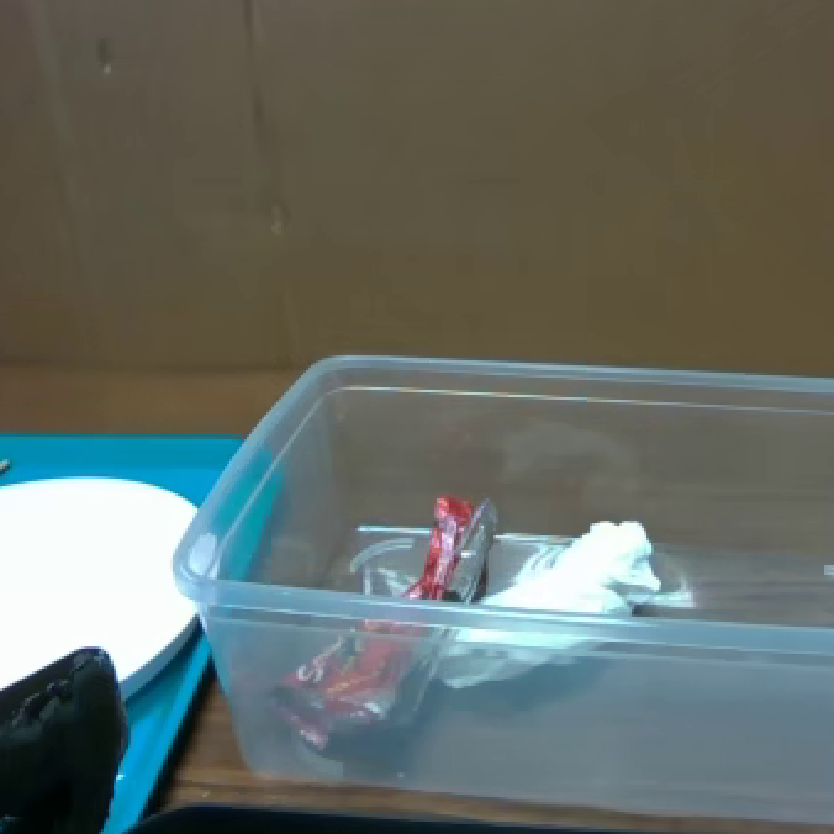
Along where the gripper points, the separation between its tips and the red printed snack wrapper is 13.4 centimeters.
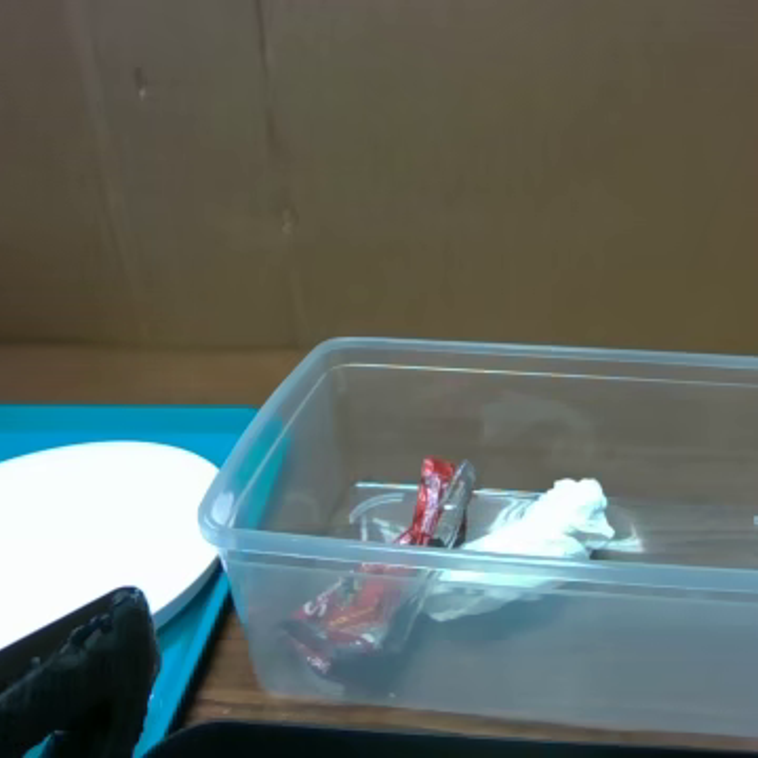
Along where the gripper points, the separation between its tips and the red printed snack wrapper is 13.3 centimeters.
